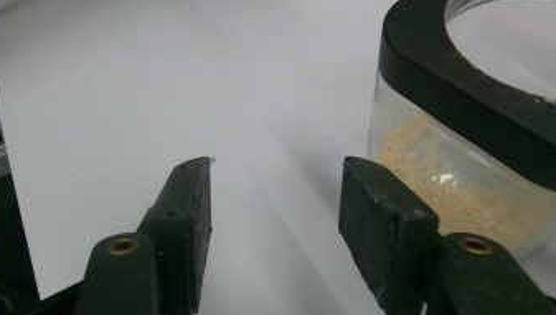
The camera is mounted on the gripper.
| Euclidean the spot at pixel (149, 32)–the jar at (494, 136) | 239 mm. |
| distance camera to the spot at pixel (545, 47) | 197 mm. |
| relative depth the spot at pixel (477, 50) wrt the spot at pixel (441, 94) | 107 mm. |
